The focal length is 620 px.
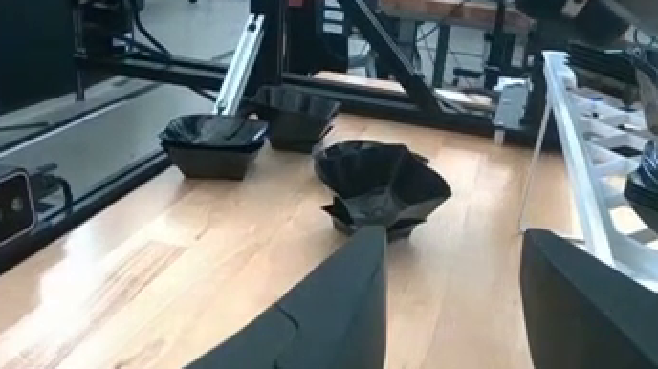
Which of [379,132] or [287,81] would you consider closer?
[379,132]

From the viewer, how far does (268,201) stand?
50.4 cm

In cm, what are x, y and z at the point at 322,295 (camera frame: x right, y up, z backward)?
(-0.1, -1.4, -7.9)

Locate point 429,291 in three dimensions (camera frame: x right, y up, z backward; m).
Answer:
(0.066, -0.069, -0.401)

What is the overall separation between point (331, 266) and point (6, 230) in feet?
1.334

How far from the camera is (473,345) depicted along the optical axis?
0.354 meters

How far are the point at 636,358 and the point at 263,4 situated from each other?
719 millimetres

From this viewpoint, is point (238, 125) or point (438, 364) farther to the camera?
point (238, 125)

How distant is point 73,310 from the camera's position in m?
0.375

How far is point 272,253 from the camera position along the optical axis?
0.436 metres

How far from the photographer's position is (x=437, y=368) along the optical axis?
13.31 inches

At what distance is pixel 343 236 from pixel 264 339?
1.309 ft

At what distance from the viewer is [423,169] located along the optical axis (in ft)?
1.623

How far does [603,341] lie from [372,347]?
0.030 m

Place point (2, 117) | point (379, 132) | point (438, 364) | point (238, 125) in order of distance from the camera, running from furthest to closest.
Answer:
point (2, 117) > point (379, 132) > point (238, 125) > point (438, 364)

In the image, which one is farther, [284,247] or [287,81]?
[287,81]

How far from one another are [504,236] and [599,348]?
1.339 ft

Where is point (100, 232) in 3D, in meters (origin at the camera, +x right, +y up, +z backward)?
(-0.157, -0.033, -0.453)

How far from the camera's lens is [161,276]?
0.408m

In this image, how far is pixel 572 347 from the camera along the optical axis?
0.263 feet

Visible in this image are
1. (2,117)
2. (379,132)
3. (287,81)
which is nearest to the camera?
(379,132)

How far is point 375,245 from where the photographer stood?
9.7cm

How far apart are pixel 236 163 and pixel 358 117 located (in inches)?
8.69
